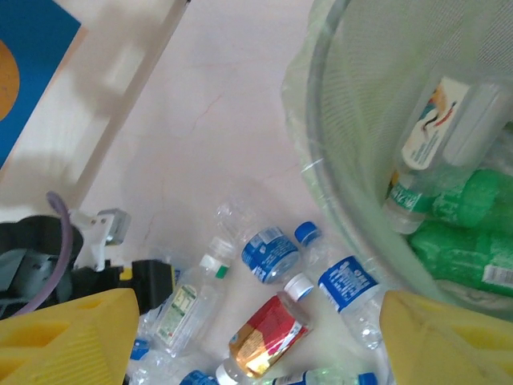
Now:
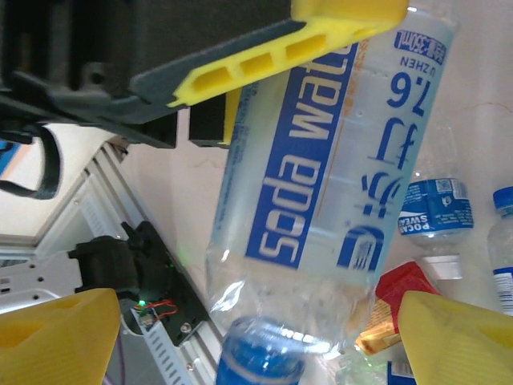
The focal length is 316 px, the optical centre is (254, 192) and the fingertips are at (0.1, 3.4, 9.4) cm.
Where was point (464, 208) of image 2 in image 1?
[276, 245]
